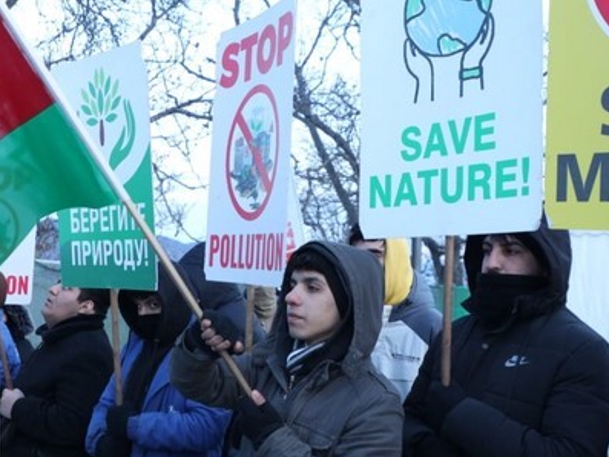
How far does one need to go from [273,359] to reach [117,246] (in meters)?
1.15

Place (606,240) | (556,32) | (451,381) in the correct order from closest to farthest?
(556,32) → (451,381) → (606,240)

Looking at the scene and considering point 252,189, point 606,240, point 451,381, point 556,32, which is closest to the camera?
point 556,32

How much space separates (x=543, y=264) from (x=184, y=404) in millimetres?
1650

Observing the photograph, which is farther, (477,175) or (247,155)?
(247,155)

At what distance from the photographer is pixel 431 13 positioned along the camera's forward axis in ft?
10.1

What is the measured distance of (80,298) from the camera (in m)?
4.56

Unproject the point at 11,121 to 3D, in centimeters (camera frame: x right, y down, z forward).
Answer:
(-94, -34, 319)

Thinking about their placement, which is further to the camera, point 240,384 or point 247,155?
point 247,155

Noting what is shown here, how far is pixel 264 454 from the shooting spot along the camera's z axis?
112 inches

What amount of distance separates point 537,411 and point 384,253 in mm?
1608

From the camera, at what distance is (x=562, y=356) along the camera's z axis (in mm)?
2828

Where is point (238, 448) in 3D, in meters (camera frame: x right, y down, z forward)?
(-0.24, 0.80, 3.66)

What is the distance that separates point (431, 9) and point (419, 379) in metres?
1.16

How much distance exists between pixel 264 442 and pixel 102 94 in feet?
6.69

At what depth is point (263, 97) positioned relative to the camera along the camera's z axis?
376 cm

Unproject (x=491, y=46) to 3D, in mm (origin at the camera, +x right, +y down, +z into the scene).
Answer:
(530, -516, 2853)

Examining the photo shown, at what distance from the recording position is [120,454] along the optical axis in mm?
4023

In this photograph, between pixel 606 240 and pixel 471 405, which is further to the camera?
pixel 606 240

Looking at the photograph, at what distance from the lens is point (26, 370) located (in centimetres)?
454

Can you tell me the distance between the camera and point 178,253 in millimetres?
5066

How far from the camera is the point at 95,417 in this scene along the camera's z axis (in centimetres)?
426

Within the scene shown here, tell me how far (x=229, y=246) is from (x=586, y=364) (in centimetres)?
155
